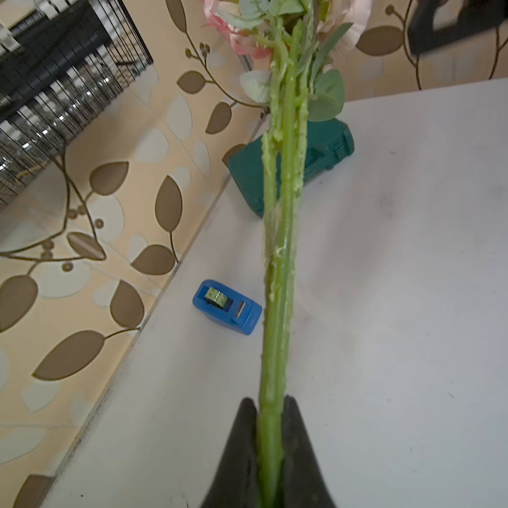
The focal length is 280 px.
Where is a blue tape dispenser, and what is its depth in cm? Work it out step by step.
Position in the image: (226, 307)
Edges: (218, 322), (235, 291)
Apparent size = √((235 - 218)² + (322 - 291)²) = 35 px
Real size ≈ 5.6 cm
Distance = focal length · real size / apparent size = 280 · 5.6 / 35 = 44.8 cm
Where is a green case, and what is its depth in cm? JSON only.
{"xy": [331, 145], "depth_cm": 55.7}
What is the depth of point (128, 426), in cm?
49.0
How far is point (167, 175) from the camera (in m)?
0.62
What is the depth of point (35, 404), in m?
0.49
